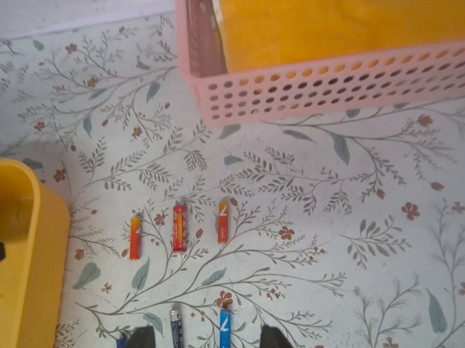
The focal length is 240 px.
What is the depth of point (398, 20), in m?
0.212
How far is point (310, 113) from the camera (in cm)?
28.4
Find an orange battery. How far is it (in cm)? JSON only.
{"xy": [222, 204], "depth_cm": 26.2}
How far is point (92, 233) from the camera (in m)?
0.276
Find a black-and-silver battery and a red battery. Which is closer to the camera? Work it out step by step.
Black-and-silver battery: at (175, 315), depth ≈ 23.4 cm
Red battery: at (179, 209), depth ≈ 26.0 cm
Depths: 23.4 < 26.0
Answer: black-and-silver battery
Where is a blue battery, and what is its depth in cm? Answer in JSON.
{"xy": [225, 318], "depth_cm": 23.2}
